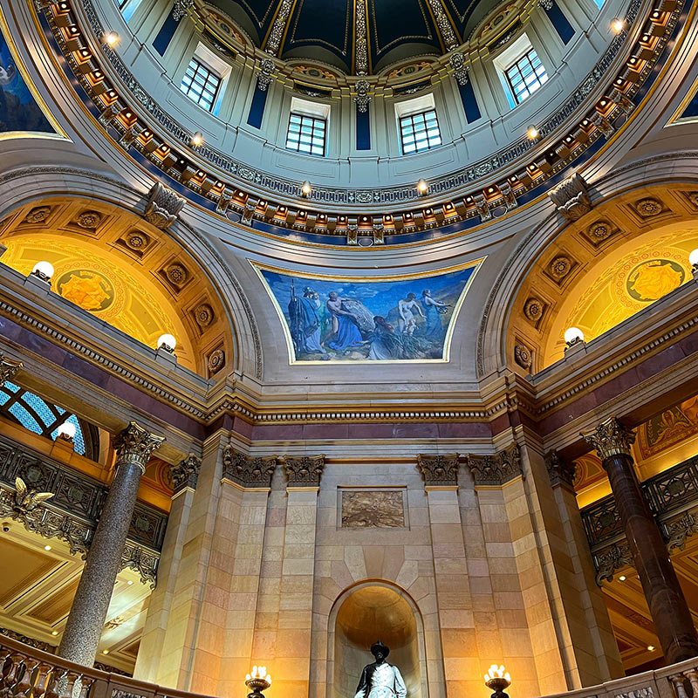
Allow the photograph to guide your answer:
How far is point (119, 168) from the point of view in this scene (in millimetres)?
16688

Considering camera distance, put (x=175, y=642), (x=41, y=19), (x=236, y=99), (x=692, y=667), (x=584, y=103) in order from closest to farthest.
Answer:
(x=692, y=667)
(x=175, y=642)
(x=41, y=19)
(x=584, y=103)
(x=236, y=99)

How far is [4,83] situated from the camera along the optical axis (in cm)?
1388

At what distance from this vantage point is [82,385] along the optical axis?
13.8 meters

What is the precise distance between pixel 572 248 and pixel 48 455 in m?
13.0

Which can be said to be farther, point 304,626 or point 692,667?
point 304,626

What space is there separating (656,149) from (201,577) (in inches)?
512

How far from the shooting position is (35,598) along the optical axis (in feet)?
52.0

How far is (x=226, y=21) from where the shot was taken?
22.9 m

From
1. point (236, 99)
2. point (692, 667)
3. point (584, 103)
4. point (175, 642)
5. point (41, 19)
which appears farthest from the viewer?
point (236, 99)

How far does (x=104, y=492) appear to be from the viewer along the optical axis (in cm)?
1450

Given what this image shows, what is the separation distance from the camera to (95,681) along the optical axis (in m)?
9.04

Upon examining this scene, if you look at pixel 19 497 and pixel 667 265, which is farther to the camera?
pixel 667 265

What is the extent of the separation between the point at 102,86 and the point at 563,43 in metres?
12.7

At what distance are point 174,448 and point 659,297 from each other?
11.9m

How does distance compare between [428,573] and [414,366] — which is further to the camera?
[414,366]

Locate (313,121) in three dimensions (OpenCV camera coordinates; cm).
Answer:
(-116, -746, 2341)

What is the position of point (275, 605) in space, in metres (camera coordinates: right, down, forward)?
(-1.34, 4.66, 12.93)

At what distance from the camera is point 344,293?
18.8m

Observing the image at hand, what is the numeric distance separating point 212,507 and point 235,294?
228 inches

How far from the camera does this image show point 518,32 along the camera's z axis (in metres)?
22.0

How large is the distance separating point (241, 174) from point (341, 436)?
8580 millimetres

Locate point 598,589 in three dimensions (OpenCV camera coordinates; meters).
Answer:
(4.61, 4.45, 13.21)
